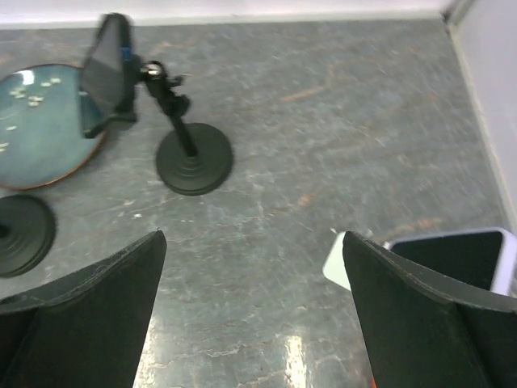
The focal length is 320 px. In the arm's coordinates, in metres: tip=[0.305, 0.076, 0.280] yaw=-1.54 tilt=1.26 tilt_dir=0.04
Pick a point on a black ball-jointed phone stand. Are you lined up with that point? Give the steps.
Black ball-jointed phone stand: pixel (27, 221)
Spot straight below the gripper: (263, 292)
Offset right in the image ≈ -0.308 m
Offset up in the image ≈ 0.091 m
Image right, in the arm's axes = (cos(yaw), sin(yaw)) = (cos(-1.54), sin(-1.54)) = (0.031, -1.000)
Image up, in the arm's axes = (-sin(yaw), cos(yaw)) = (1.000, 0.031)
Move = offset right × image right + offset up × image up = -0.308 × (0.031, -1.000) + 0.091 × (1.000, 0.031) = (0.081, 0.311) m
Target = tip + move = (0.305, 0.076) + (0.081, 0.311) = (0.386, 0.387) m
Distance to move = √(0.081² + 0.311²) = 0.321 m
Lined up (within 0.02 m)? 0.321 ≥ 0.02, so no
